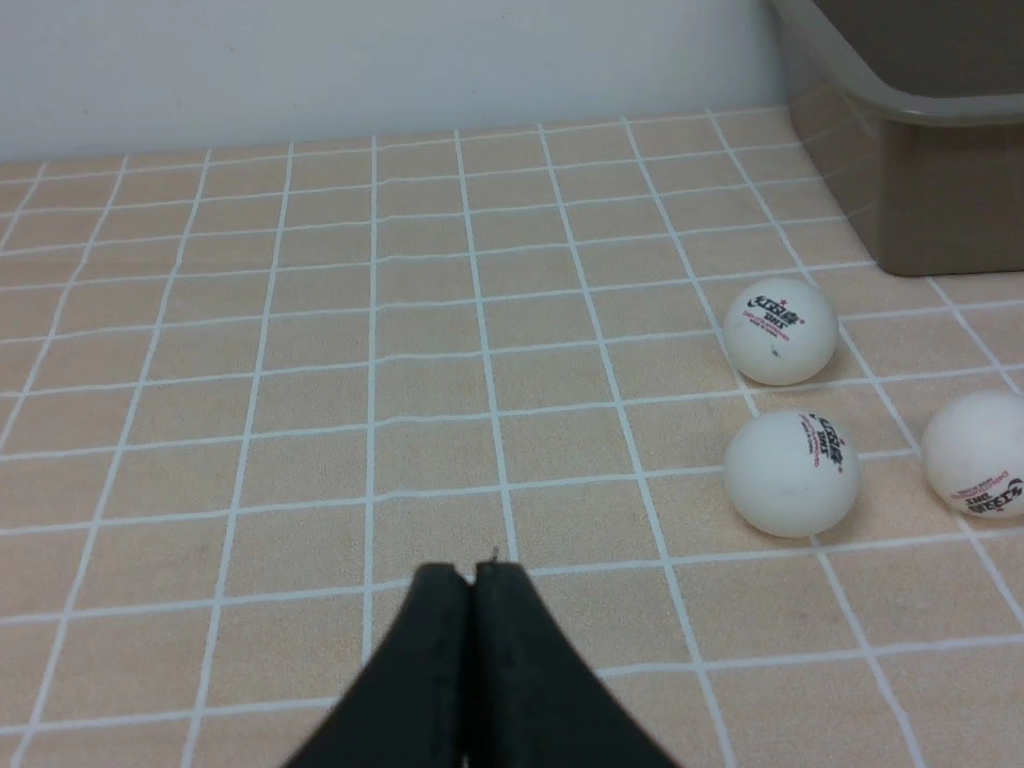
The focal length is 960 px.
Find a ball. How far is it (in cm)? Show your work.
Pixel: (790, 462)
Opposite edges: (792, 411), (792, 537)
Size in pixels = 537 - 411 = 126 px
True size ~ 3.9 cm
Distance = focal length * true size / size in pixels = 960 * 3.9 / 126 = 29.7 cm
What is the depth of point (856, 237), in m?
0.444
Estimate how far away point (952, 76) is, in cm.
53.1
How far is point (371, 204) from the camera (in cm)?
50.2
